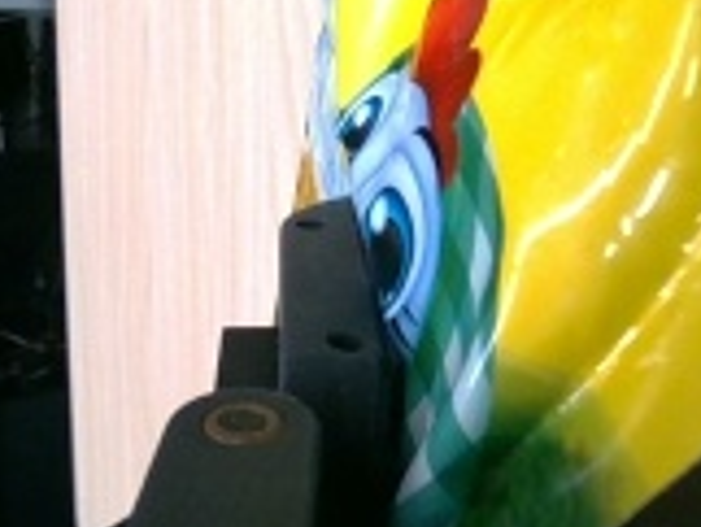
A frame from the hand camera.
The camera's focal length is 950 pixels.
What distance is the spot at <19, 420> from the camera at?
1.65 meters
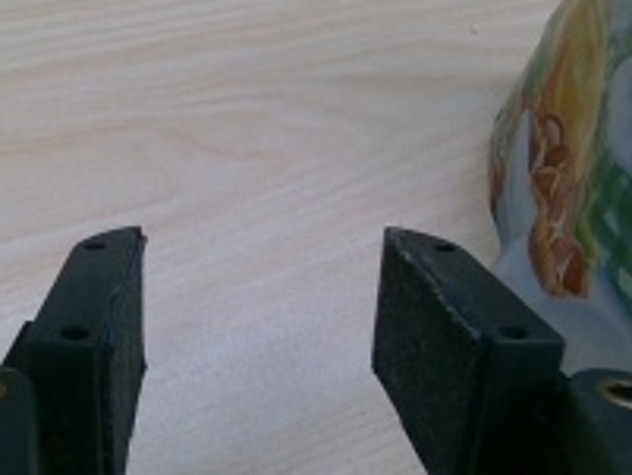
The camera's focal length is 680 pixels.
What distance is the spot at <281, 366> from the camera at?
0.15 meters
